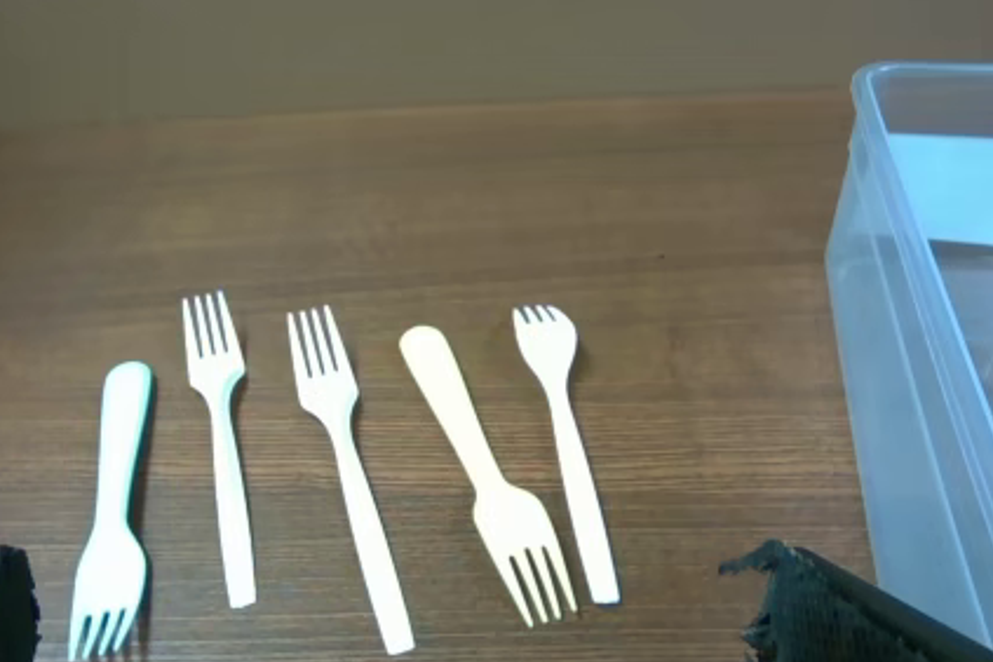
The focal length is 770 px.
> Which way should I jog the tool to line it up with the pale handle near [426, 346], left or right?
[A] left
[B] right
[B] right
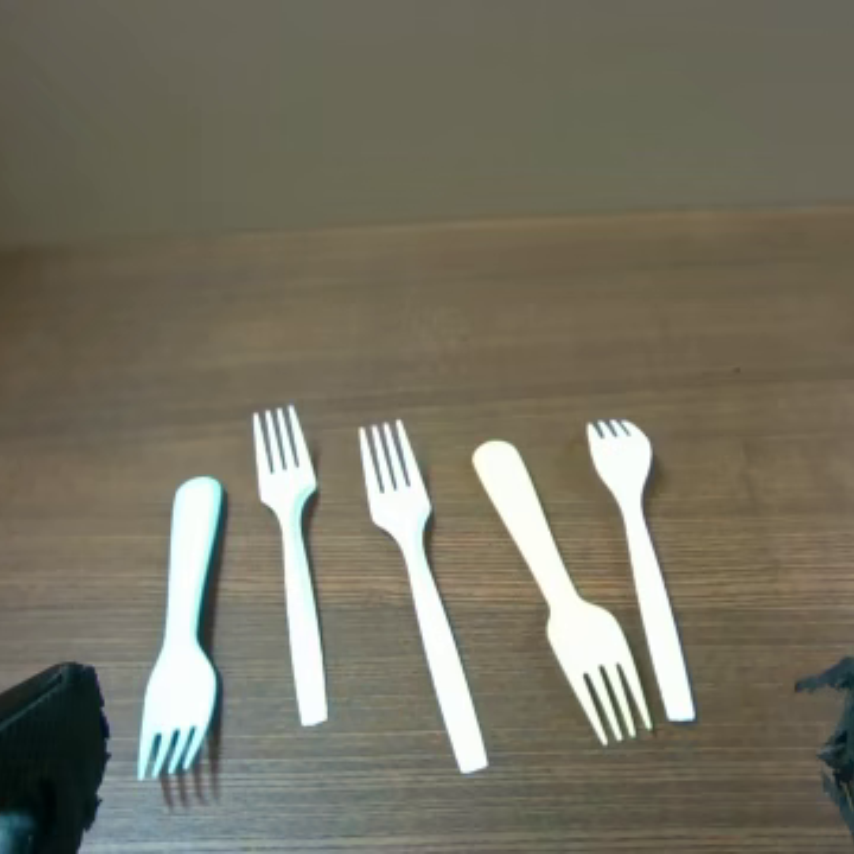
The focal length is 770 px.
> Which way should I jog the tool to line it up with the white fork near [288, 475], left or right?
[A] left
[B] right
[A] left
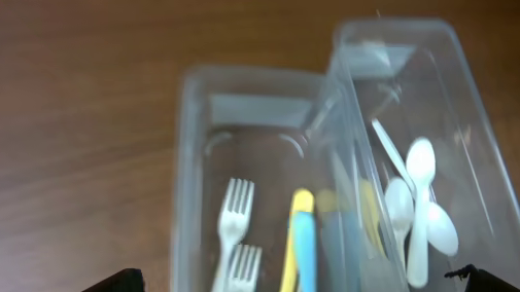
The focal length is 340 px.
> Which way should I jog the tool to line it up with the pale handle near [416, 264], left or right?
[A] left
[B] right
[B] right
